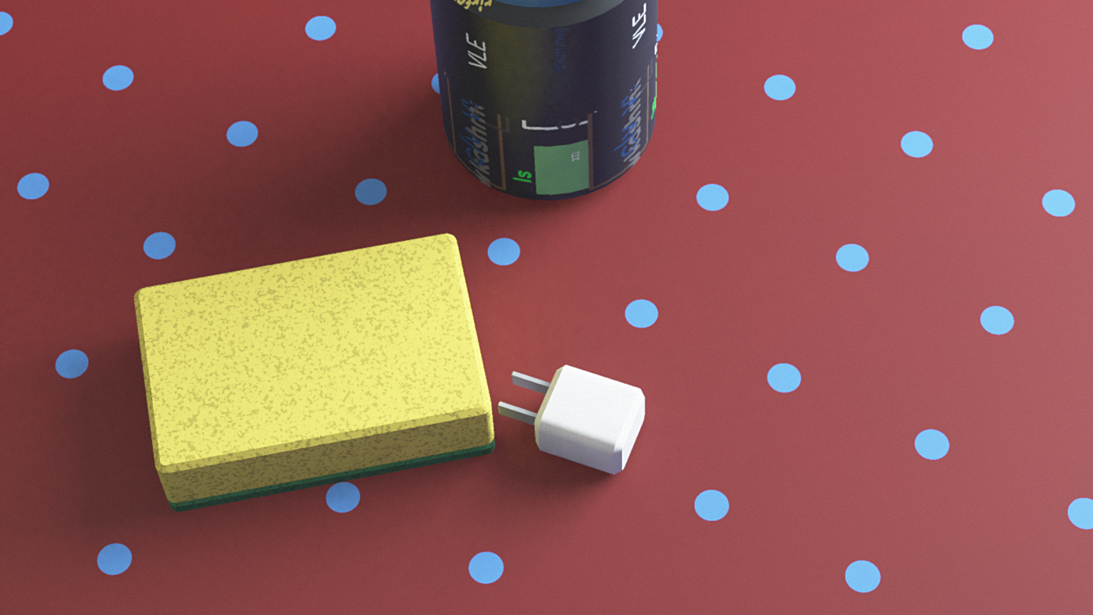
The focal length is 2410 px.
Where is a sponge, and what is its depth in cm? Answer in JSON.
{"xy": [312, 372], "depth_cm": 81.4}
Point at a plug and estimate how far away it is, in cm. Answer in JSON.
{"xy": [583, 417], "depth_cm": 81.4}
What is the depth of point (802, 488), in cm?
82.2
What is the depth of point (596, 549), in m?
0.812
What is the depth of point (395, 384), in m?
0.811
